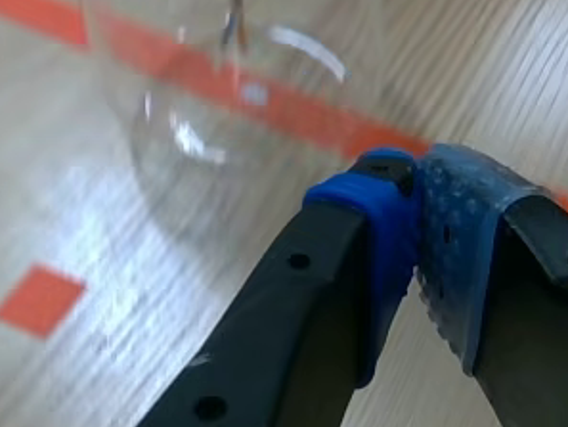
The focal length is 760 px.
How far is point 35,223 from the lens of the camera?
24.7 centimetres

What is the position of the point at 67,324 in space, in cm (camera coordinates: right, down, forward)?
(-6.1, 3.1, 22.5)

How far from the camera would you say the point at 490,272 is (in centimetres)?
10.7

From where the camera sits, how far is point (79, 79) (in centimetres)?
28.6

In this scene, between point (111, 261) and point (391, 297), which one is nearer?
point (391, 297)

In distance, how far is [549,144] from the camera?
0.254m

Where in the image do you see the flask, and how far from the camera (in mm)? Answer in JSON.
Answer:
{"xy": [218, 0], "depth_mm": 204}

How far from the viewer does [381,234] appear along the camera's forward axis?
0.367ft

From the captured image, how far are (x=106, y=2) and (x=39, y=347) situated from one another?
98mm

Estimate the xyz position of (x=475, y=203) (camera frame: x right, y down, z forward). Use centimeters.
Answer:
(2.8, -0.1, 10.8)

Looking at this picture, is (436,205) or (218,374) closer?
(218,374)

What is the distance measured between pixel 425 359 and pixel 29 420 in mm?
107

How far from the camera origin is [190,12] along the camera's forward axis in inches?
8.04

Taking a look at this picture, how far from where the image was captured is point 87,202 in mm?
251

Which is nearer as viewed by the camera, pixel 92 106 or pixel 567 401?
pixel 567 401

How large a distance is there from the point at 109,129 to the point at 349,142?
0.084m

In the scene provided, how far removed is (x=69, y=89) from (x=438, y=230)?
0.199 metres

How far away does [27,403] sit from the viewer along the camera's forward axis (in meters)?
0.211
